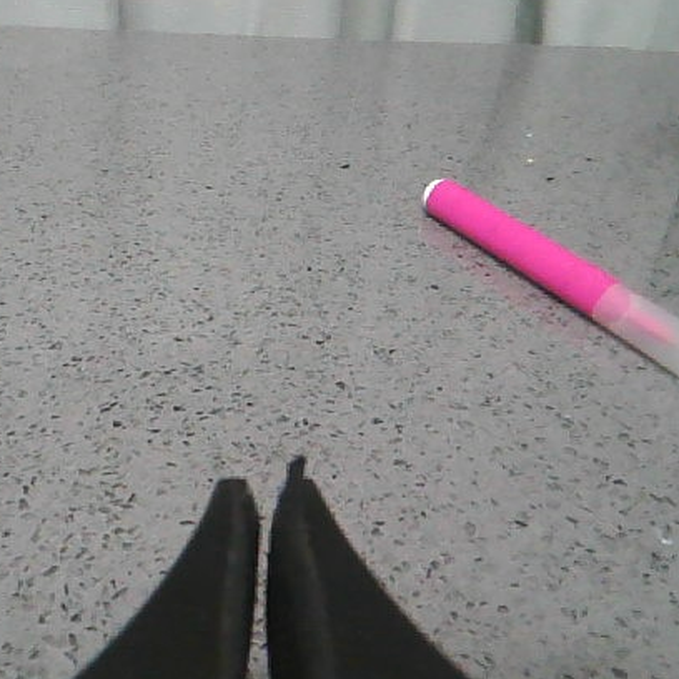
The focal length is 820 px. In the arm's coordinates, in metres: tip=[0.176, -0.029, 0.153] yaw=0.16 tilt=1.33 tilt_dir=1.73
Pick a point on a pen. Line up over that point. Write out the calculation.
Pen: at (654, 330)
Spot straight below the gripper: below the image
Gap right in the image ≈ 0.127 m
Gap up in the image ≈ 0.134 m
Image right, in the arm's axes = (cos(yaw), sin(yaw)) = (cos(0.16), sin(0.16)) = (0.987, 0.159)
Image up, in the arm's axes = (-sin(yaw), cos(yaw)) = (-0.159, 0.987)
Move = gap right × image right + gap up × image up = 0.127 × (0.987, 0.159) + 0.134 × (-0.159, 0.987) = (0.104, 0.152) m
Target = tip + move = (0.176, -0.029) + (0.104, 0.152) = (0.280, 0.123) m
Distance to move = √(0.104² + 0.152²) = 0.184 m
Lined up before the move (within 0.02 m)? 0.184 ≥ 0.02, so no
